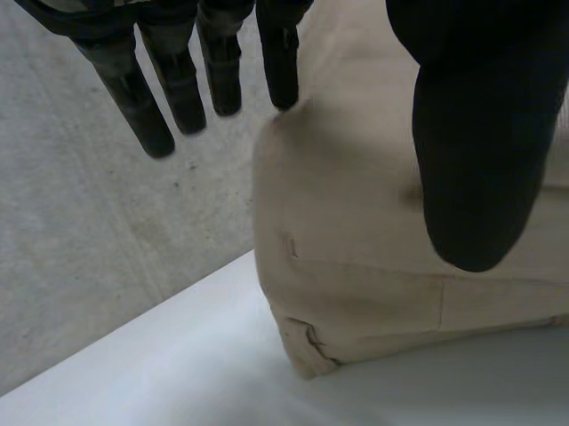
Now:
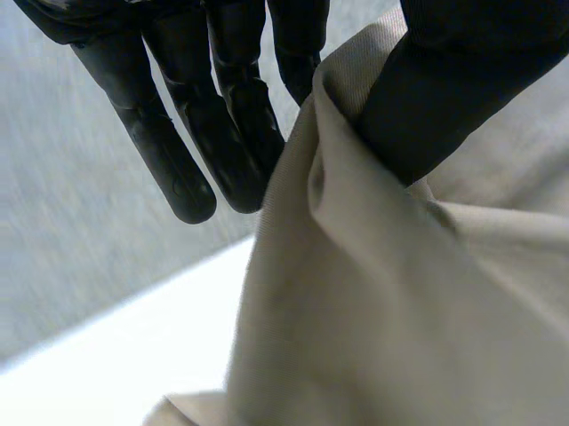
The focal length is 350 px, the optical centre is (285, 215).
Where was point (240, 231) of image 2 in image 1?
[173, 279]
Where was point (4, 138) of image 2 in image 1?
out of view
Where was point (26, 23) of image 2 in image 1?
out of view
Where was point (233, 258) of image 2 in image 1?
[164, 316]
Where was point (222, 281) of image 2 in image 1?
[147, 350]
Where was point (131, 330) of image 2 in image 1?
out of view
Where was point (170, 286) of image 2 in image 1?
[56, 373]
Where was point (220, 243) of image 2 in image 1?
[143, 299]
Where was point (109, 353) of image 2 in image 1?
out of view
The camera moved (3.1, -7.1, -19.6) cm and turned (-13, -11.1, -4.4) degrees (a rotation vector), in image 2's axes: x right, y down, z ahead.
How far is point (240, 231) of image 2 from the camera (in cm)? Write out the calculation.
Same point in image 1: (173, 279)
Lens distortion: small
Without the rotation = (173, 279) rotated by (13, 11.1, 4.4) degrees = (244, 192)
Shift in y = 192 - 231 = -39 px
Pixels from centre = 192 - 215 = -23 px
Depth = (focal length * move down - pixels from centre * move ahead) / shift = (350 * (-7.1) - (-23) * (-19.6)) / (-39) = (-2485 - 450.8) / (-39) = -2935.8 / (-39) = 75.3 cm
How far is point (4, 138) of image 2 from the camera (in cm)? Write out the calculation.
Same point in image 1: out of view, so can't triangulate
Estimated depth ≈ 56.8 cm
